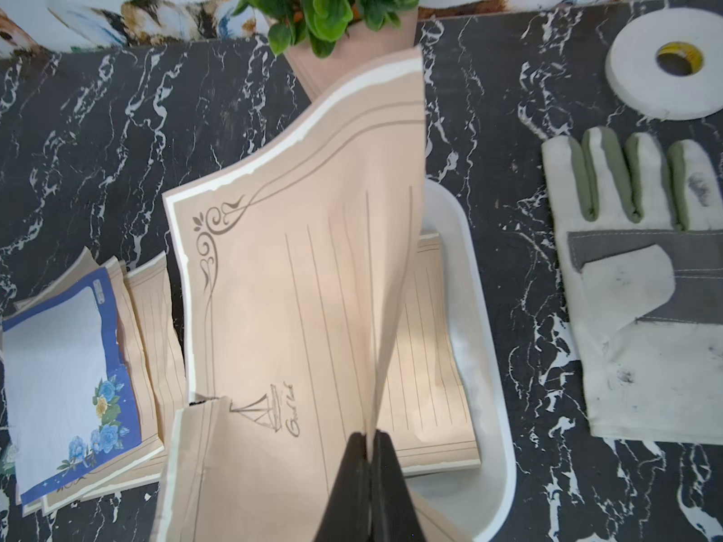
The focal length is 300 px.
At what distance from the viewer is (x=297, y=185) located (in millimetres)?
136

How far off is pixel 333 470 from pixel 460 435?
0.15 metres

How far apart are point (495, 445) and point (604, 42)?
15.89 inches

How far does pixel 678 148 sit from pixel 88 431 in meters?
0.59

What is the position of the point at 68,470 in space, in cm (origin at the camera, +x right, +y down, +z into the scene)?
(-27.0, 17.2, 28.7)

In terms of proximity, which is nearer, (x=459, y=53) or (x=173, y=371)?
(x=173, y=371)

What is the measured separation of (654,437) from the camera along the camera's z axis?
0.738 ft

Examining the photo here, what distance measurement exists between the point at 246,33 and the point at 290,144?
0.42 m

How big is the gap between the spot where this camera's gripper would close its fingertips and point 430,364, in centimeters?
17.1

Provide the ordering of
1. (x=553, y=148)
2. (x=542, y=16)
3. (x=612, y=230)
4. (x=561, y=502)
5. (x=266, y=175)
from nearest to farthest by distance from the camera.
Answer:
(x=266, y=175) < (x=561, y=502) < (x=612, y=230) < (x=553, y=148) < (x=542, y=16)

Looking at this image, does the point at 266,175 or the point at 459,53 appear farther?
the point at 459,53

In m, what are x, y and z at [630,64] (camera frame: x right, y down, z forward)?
(0.276, -0.197, 0.302)

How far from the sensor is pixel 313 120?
0.389 feet

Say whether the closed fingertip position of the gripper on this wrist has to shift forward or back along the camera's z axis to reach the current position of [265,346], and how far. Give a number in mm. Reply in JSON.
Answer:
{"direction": "forward", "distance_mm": 60}

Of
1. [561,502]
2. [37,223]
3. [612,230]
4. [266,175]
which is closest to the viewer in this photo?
[266,175]

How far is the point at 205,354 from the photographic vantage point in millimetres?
173

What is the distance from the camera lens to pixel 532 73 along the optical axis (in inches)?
12.87

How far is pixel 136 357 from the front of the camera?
0.30 m

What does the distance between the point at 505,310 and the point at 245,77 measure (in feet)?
1.32

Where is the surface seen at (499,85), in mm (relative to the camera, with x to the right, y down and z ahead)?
(153, -190, 330)

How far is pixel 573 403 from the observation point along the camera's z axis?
0.24m

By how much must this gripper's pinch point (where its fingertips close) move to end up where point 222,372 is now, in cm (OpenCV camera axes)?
(-7.9, 0.0, 7.3)

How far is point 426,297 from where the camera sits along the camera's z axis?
0.886 ft

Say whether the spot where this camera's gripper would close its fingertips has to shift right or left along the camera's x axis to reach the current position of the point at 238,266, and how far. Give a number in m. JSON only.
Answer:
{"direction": "left", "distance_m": 0.068}

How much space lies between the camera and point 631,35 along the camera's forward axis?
1.019 feet

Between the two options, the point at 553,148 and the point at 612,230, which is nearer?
the point at 612,230

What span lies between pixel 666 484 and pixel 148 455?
42.3cm
